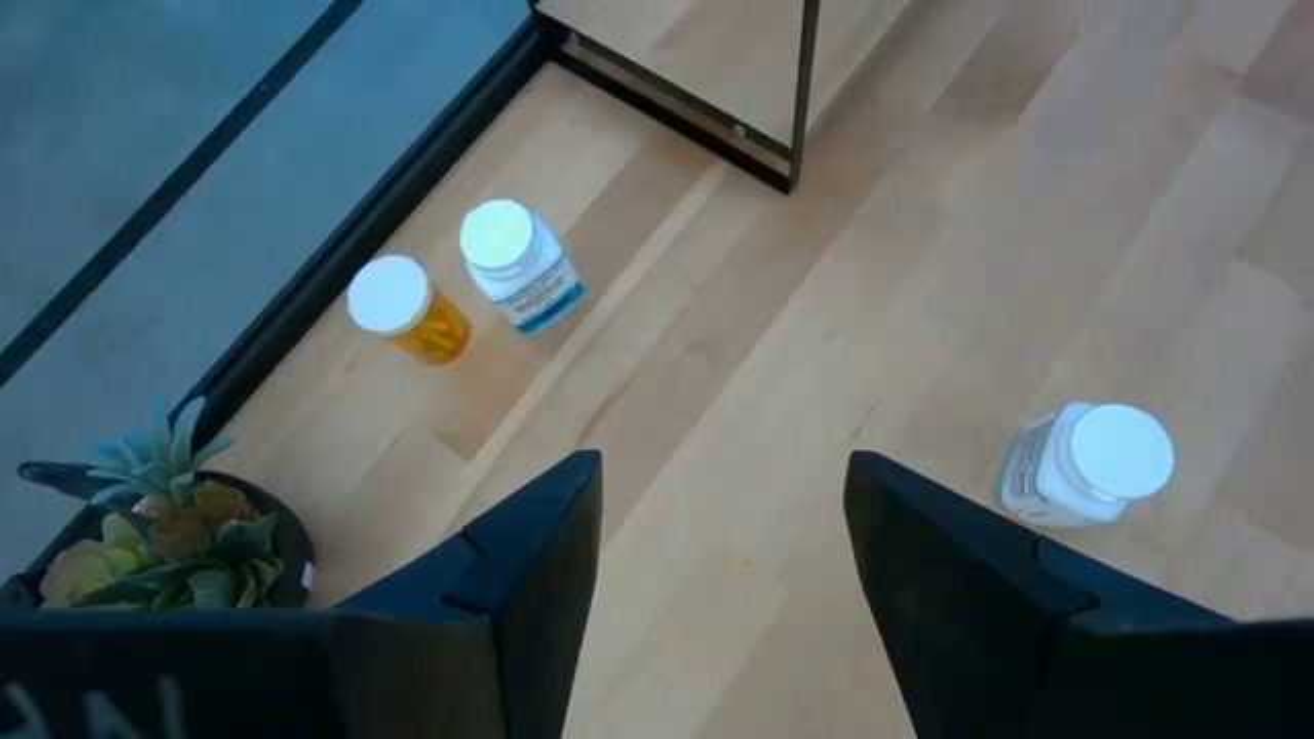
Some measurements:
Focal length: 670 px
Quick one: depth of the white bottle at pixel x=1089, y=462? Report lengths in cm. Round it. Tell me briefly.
It's 27 cm away.
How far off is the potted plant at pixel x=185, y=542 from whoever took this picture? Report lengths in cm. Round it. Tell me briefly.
It's roughly 29 cm from the lens.
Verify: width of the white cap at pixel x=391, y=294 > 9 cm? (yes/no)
no
